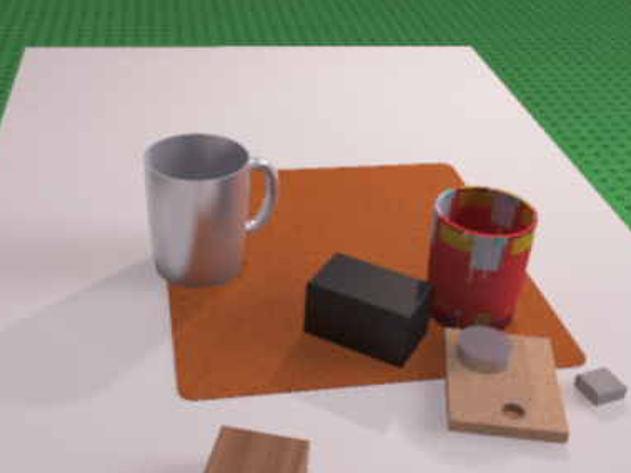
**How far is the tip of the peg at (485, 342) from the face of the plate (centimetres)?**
about 1 cm

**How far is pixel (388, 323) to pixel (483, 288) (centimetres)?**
about 7 cm

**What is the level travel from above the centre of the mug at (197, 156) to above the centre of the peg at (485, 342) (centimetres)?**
about 22 cm

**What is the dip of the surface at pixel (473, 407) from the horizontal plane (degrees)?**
about 0°

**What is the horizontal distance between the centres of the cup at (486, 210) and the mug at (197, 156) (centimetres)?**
about 20 cm

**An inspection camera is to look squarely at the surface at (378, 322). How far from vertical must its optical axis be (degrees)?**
about 90°

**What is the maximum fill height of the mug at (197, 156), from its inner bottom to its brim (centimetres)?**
about 8 cm

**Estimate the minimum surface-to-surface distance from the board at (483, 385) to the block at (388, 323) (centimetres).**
about 1 cm

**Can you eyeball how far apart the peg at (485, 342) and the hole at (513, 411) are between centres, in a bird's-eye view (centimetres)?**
about 5 cm

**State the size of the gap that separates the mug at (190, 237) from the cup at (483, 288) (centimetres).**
about 12 cm

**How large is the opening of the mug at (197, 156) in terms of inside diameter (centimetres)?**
about 7 cm

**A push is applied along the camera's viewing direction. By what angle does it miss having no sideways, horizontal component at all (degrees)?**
about 58°

